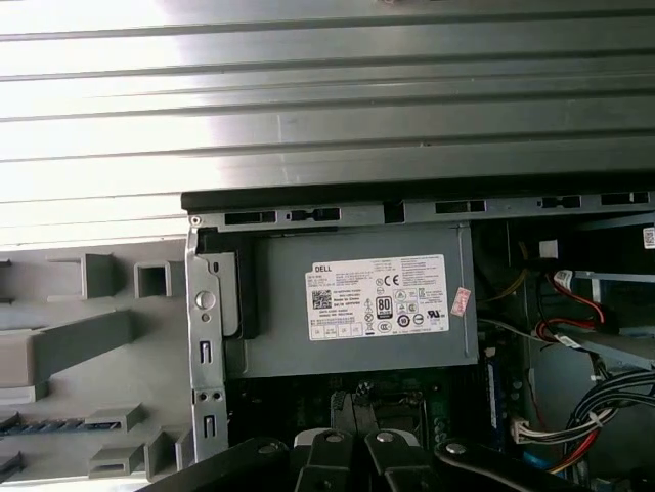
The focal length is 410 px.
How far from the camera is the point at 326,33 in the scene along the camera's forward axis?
15.20 inches

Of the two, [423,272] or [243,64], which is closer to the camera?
[423,272]

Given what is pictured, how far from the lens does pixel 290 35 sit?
1.264 ft

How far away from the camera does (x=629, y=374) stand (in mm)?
306

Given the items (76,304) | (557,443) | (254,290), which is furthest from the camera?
(76,304)

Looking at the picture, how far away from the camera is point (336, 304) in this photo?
223 mm

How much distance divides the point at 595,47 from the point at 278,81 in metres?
0.31

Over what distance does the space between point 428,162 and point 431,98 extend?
0.202ft

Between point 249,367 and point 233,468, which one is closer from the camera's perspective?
point 233,468

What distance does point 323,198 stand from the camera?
0.21 metres

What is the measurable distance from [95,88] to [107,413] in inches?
11.79

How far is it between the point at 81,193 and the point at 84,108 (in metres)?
0.08

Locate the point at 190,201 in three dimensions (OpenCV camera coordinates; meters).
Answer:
(-0.069, -0.026, 0.207)

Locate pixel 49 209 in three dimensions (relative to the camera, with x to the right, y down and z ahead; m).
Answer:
(-0.259, -0.039, 0.376)

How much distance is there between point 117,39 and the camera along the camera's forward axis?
15.03 inches

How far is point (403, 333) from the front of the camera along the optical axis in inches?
8.79

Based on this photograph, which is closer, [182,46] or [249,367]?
[249,367]

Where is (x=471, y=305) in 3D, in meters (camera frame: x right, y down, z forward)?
(0.081, 0.030, 0.224)

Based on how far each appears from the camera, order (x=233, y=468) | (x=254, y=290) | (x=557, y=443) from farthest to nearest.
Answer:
(x=557, y=443) → (x=254, y=290) → (x=233, y=468)

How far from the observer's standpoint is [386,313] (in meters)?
0.22

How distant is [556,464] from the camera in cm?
32.1

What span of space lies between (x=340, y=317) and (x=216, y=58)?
0.29 meters

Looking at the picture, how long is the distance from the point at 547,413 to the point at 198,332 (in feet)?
1.09
